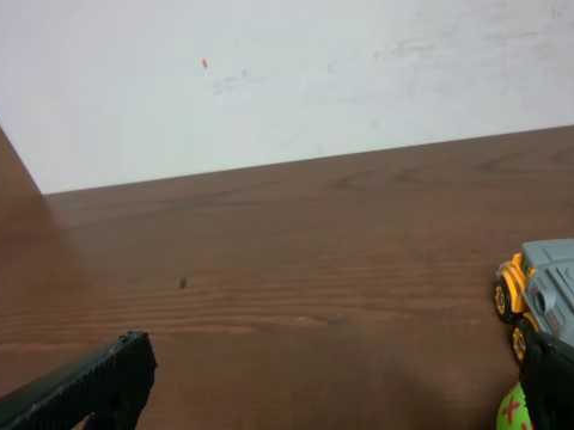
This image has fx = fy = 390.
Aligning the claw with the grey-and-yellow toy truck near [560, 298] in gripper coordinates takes 0.135m to the right and 0.071m down.
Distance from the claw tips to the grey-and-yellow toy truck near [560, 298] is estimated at 0.189m.
